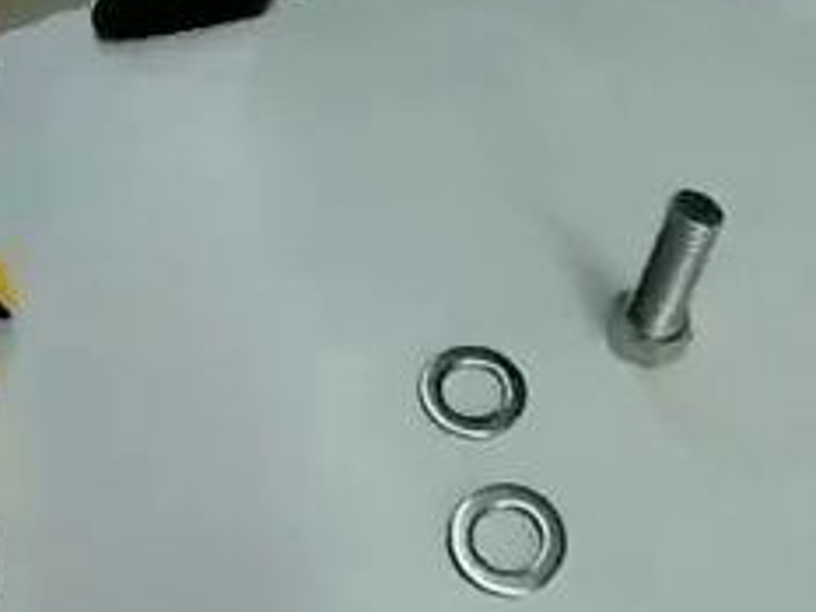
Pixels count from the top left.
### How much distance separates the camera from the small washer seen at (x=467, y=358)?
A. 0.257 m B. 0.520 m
A.

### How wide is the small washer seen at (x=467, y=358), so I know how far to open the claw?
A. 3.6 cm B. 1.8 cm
A.

